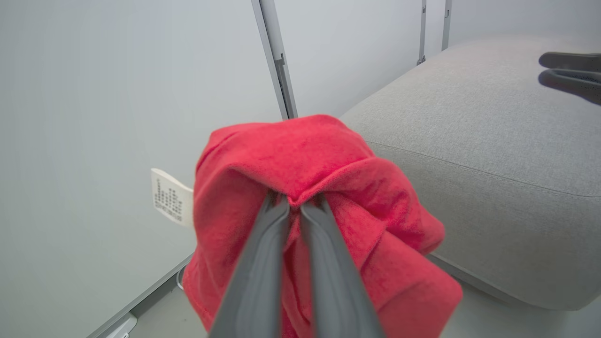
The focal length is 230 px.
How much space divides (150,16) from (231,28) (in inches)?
7.47

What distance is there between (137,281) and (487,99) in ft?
3.077

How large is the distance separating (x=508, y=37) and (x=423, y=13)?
0.610 metres

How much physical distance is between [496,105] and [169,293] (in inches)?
37.21

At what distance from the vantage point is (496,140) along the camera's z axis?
36.9cm

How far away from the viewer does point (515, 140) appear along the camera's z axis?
35.6 cm

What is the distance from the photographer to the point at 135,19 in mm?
447

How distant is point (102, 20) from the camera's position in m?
0.412

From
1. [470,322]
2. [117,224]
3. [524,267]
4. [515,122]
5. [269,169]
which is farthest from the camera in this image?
[117,224]

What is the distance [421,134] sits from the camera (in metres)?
0.443

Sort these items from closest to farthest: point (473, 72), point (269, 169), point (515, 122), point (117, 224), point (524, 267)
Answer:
1. point (269, 169)
2. point (524, 267)
3. point (515, 122)
4. point (117, 224)
5. point (473, 72)

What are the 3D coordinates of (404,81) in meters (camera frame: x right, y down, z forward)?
(0.308, -0.239, 0.675)

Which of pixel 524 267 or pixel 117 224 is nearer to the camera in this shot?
pixel 524 267

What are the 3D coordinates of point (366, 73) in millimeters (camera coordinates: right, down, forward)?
(305, -407, 1057)

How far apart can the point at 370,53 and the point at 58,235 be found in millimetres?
1194

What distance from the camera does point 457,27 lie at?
1.202 metres

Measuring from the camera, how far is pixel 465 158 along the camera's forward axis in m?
0.374

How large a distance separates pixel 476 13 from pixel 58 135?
165.7 centimetres

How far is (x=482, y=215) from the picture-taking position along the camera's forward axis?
0.355 metres

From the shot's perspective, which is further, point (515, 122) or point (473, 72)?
point (473, 72)

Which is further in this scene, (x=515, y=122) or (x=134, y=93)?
(x=134, y=93)

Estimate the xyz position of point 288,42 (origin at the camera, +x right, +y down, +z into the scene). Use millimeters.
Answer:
(-37, -377, 723)

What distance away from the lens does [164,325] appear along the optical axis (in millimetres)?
582
